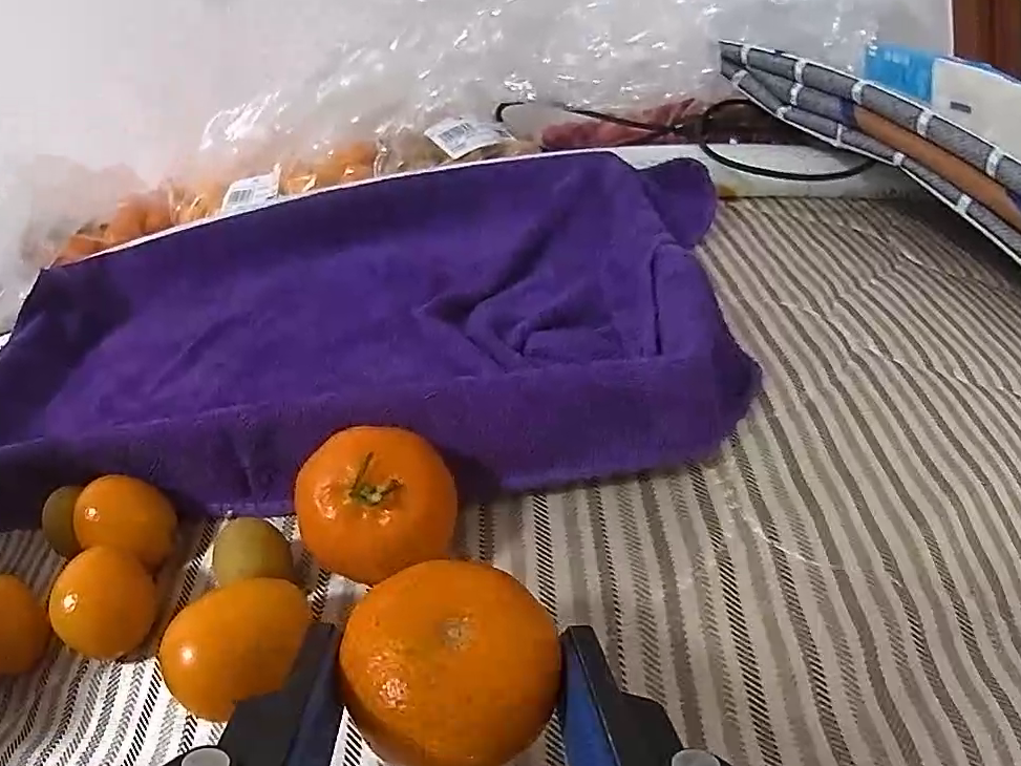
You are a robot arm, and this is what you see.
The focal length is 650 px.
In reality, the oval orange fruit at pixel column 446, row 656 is 1.5 inches wide.
